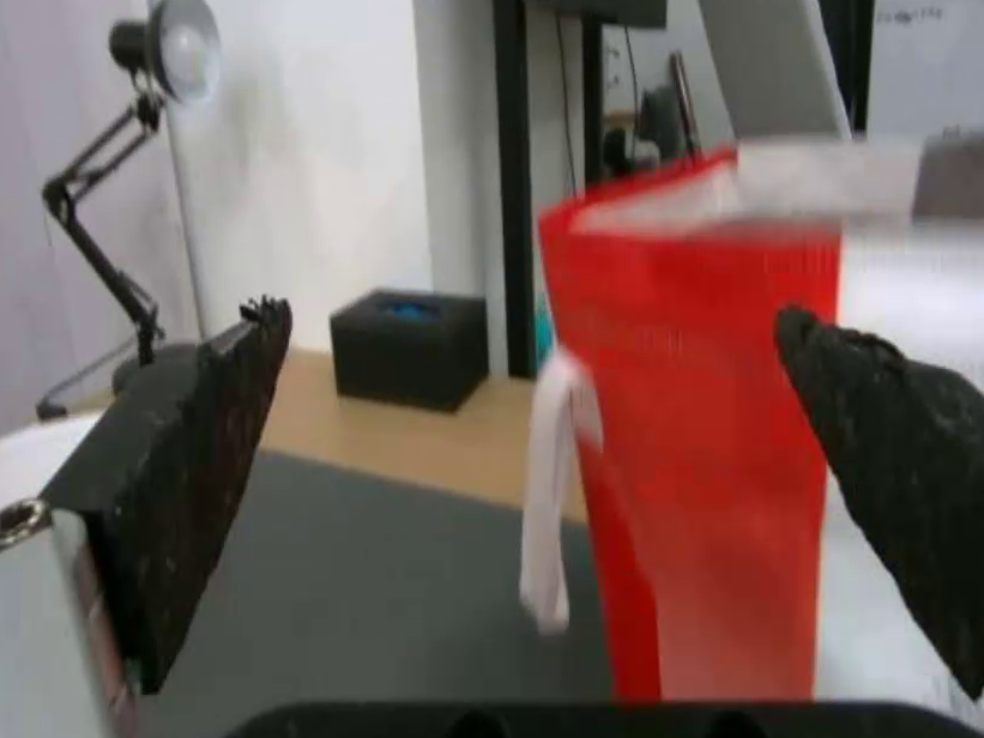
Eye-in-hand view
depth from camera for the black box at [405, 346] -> 800mm from the camera.
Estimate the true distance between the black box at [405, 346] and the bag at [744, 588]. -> About 663mm.
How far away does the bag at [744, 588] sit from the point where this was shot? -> Approximately 163mm.
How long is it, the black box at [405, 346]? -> close to 226mm
